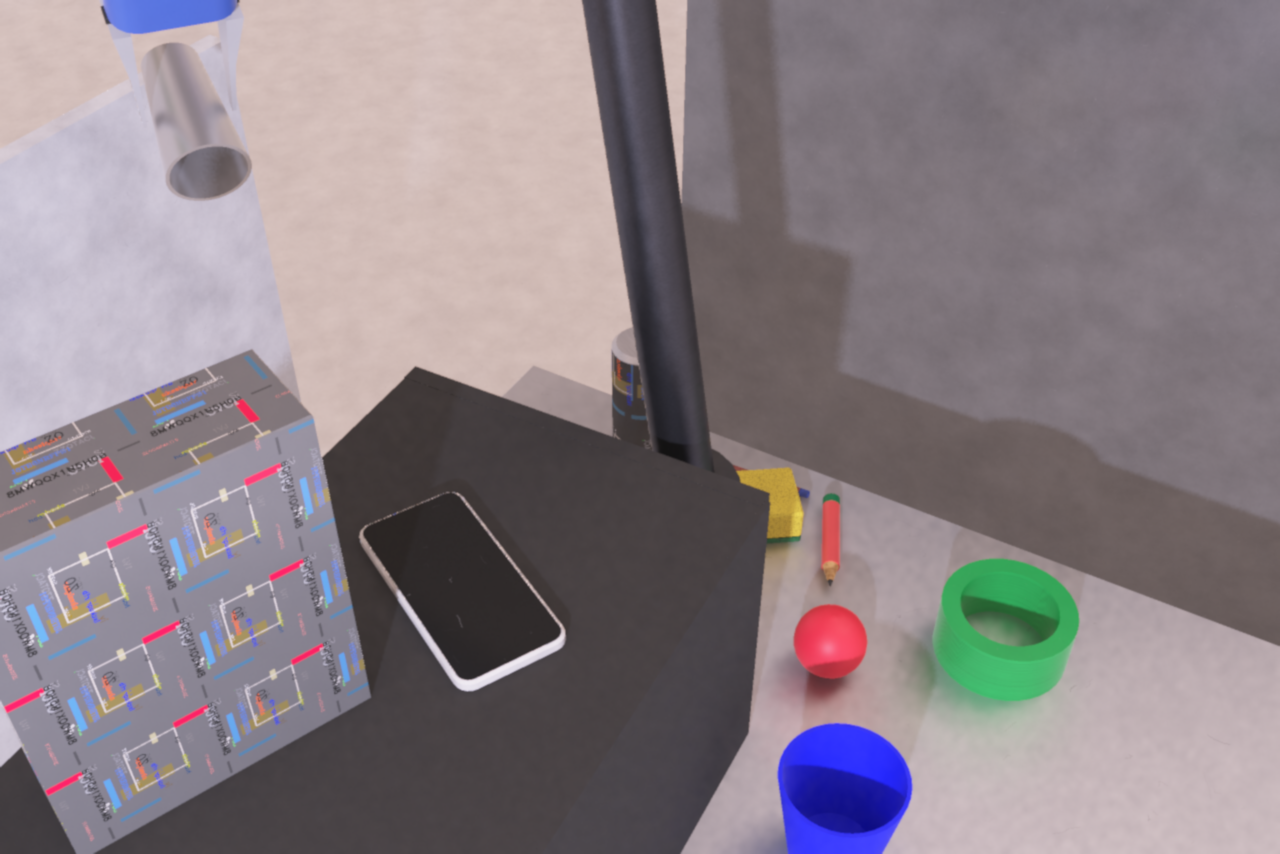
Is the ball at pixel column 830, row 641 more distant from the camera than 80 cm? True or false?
true

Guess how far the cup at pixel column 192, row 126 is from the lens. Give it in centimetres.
103.1 cm

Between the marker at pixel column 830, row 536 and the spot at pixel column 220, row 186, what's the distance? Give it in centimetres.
57.5 cm

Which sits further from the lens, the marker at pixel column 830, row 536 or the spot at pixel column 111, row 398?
the spot at pixel column 111, row 398

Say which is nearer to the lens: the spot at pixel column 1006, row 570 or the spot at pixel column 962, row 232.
the spot at pixel column 1006, row 570

